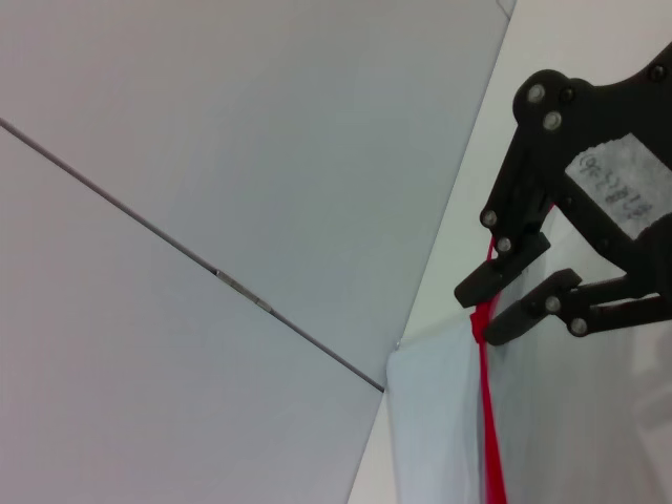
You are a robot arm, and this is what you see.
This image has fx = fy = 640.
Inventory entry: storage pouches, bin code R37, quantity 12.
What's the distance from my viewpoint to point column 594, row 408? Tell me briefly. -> The depth is 34.3 centimetres.
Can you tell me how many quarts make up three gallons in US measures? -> 12 quarts
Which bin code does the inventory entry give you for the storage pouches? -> The bin code for the storage pouches is R37.
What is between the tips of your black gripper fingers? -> A red strip on the pale bag is between the finger tips.
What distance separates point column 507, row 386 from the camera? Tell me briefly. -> I'd estimate 39.1 centimetres.
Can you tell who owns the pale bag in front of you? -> No, I can't tell who owns the bag from the photo.
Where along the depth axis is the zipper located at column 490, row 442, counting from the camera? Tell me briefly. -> It's roughly 37.5 centimetres from the lens.
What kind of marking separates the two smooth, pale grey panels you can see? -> A thin, dark, straight line
